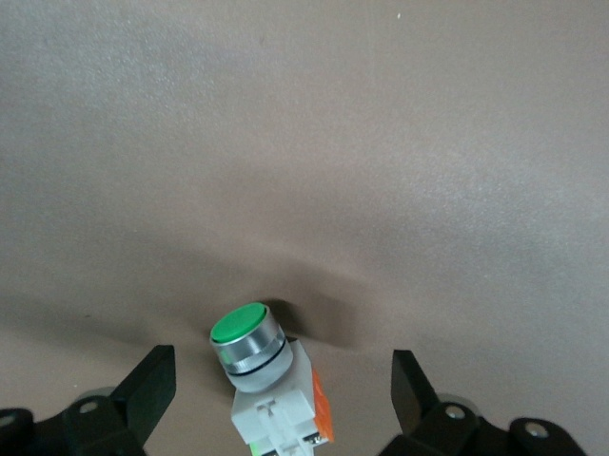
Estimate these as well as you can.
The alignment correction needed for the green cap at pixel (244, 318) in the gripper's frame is 0.015m to the left and 0.029m up.
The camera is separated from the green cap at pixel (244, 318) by 0.148m.
